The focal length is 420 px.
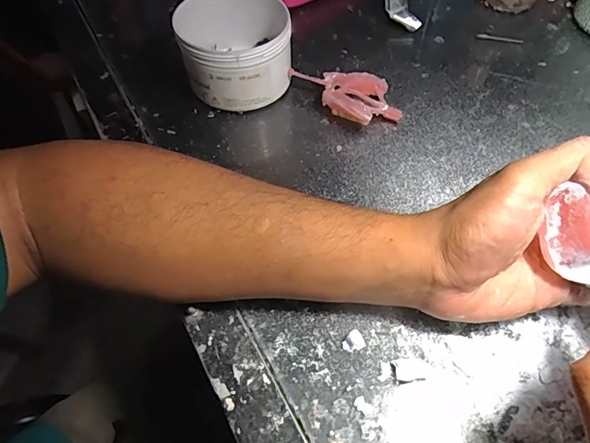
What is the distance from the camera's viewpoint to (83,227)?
233 mm

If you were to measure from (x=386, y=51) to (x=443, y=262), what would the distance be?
0.277 meters

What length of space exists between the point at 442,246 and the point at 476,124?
192mm

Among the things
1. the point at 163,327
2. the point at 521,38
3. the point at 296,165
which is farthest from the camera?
the point at 163,327

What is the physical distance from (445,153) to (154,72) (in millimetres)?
271

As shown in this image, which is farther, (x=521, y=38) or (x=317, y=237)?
(x=521, y=38)

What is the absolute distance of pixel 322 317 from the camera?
0.874ft

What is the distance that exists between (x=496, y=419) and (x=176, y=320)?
3.202 ft

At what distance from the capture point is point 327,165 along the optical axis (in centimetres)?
33.4

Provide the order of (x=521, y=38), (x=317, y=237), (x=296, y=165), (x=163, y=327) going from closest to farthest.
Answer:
(x=317, y=237), (x=296, y=165), (x=521, y=38), (x=163, y=327)

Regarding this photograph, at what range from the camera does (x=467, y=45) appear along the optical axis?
42.0 cm

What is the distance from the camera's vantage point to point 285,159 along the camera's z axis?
337 mm

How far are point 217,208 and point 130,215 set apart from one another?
0.045 metres

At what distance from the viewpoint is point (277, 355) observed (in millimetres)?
256

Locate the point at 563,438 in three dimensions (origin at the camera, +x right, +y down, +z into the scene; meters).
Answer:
(0.148, 0.119, 0.223)

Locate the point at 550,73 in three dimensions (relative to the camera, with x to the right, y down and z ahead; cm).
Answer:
(25.1, -14.5, 39.5)

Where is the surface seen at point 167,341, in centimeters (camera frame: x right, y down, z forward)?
(-32.1, 30.5, 110.7)

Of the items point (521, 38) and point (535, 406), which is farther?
point (521, 38)

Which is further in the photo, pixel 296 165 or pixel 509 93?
pixel 509 93

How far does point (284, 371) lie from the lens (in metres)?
0.250

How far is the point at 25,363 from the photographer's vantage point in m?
1.014

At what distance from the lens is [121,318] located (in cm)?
106.9

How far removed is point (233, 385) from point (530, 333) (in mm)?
185
